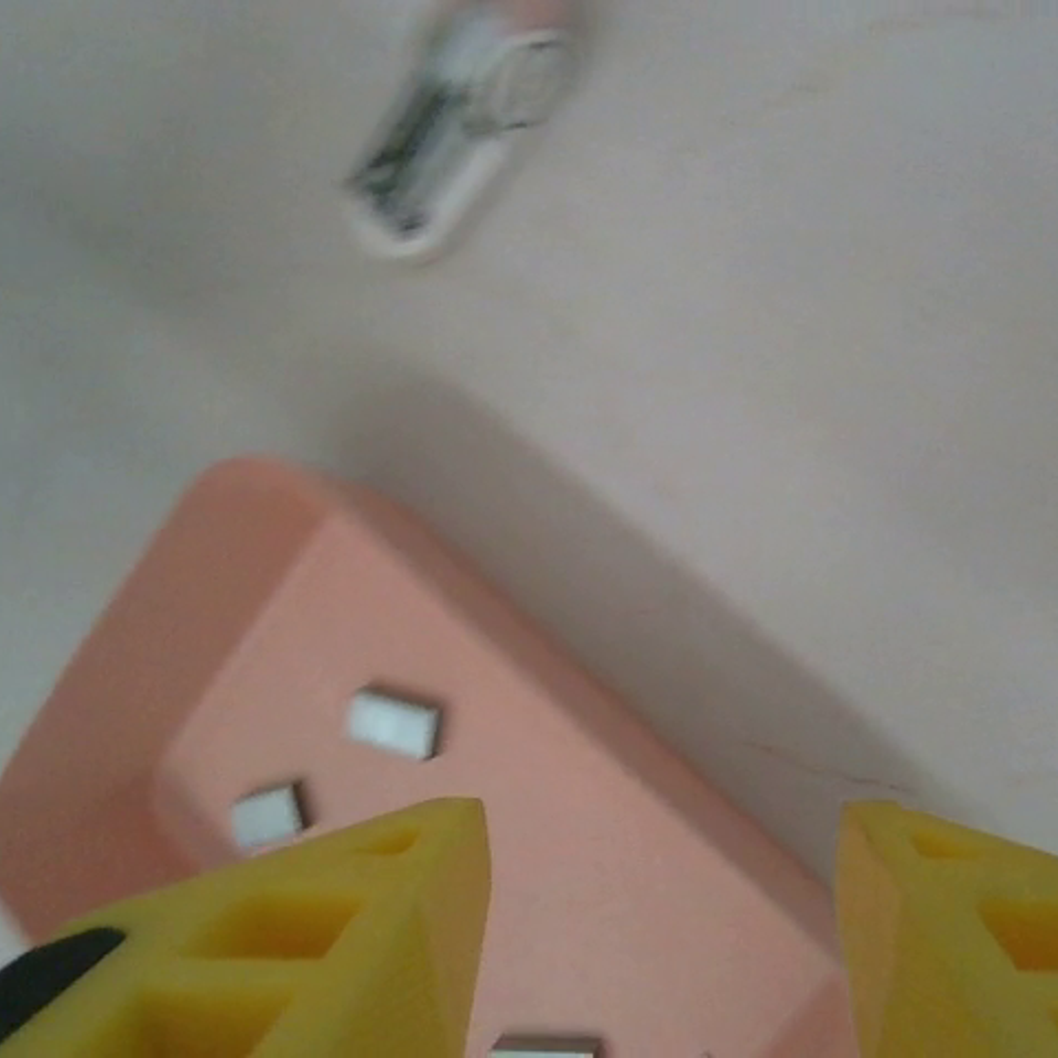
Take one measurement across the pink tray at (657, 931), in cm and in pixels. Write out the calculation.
Physical size ≈ 17.5 cm
Opposite edges: (65, 676), (809, 877)
Size in the image = sqrt((809 - 65)^2 + (877 - 676)^2) = 771 px
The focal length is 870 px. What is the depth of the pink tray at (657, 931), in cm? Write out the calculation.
Distance from the camera = focal length * physical size / size in the image = 870 * 17.5 / 771 = 19.7 cm
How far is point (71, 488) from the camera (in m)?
0.25
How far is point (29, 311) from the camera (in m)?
0.25
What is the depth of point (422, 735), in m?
0.21
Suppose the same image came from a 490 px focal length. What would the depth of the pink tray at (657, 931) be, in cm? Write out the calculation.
Distance from the camera = focal length * physical size / size in the image = 490 * 17.5 / 771 = 11.1 cm
